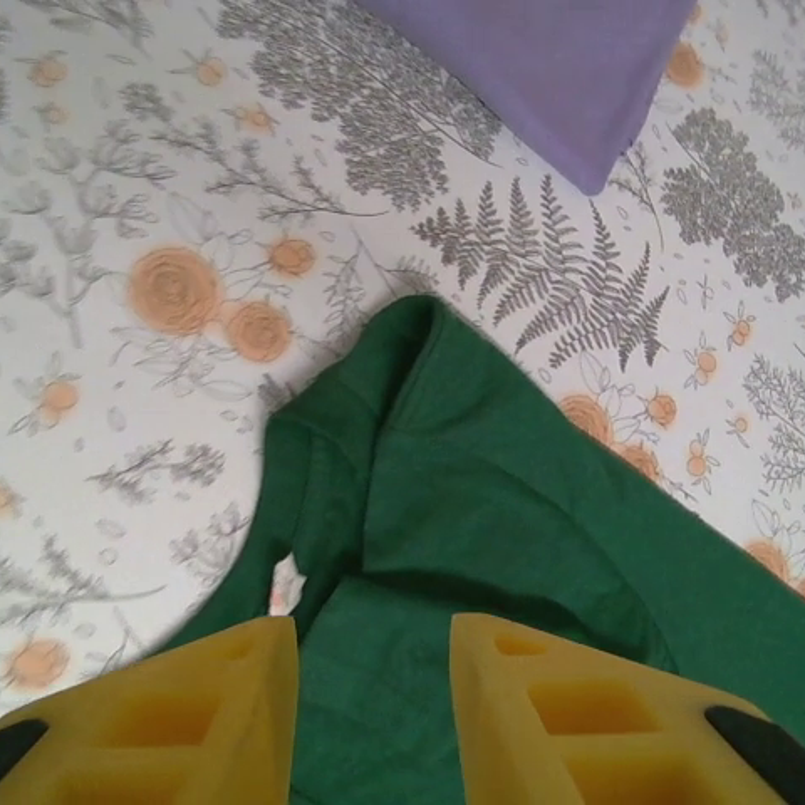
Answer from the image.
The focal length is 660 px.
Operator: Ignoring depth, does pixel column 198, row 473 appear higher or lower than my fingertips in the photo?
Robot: higher
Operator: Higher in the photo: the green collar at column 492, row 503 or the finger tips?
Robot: the green collar at column 492, row 503
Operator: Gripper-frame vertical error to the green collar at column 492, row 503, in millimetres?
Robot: 110 down
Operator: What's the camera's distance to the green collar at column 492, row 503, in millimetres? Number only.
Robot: 316
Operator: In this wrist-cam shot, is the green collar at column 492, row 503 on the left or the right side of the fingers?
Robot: right
